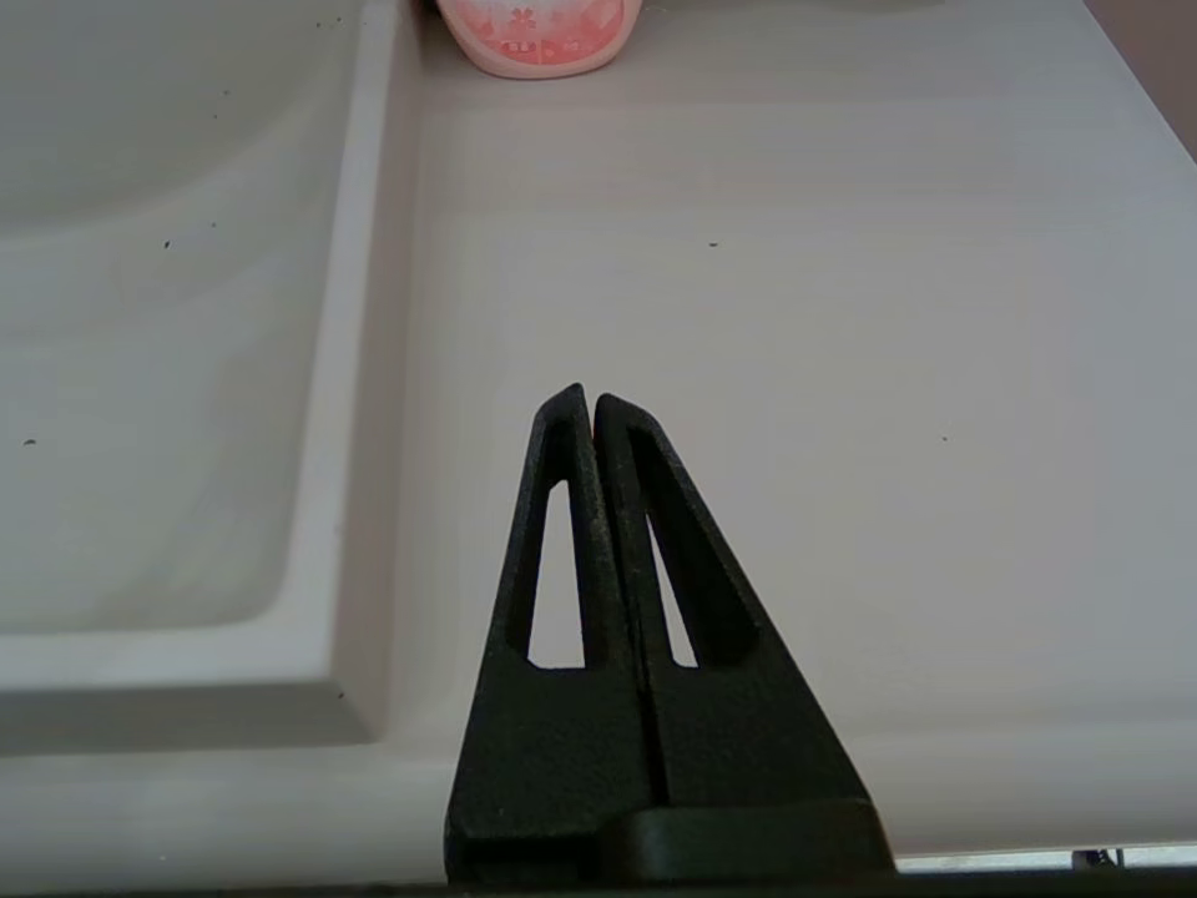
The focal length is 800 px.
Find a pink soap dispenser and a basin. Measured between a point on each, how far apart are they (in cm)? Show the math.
Pink soap dispenser: at (533, 39), depth ≈ 38.9 cm
Basin: at (67, 538), depth ≈ 33.6 cm
Gap across the image ≈ 30.9 cm
Depth gap = 38.9 - 33.6 = 5.3 cm
Straight-line distance = √(gap across the image² + depth gap²) = √(30.9² + 5.3²) = 31.4 cm
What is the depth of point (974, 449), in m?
0.295
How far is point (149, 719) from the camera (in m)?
0.234
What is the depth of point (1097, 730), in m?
0.243
